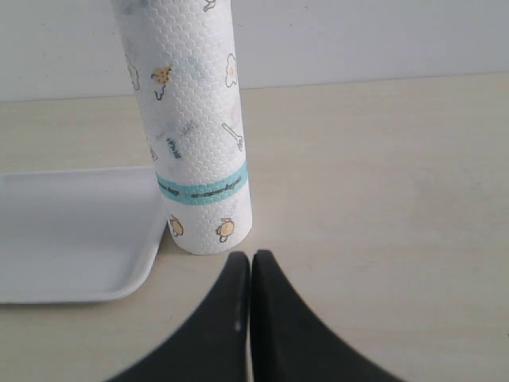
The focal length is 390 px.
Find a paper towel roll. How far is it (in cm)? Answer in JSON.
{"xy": [177, 41], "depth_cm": 25.7}
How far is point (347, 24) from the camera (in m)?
0.607
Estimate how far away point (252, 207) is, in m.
0.414
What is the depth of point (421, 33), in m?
0.608
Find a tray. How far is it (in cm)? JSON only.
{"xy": [82, 231], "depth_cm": 40.6}
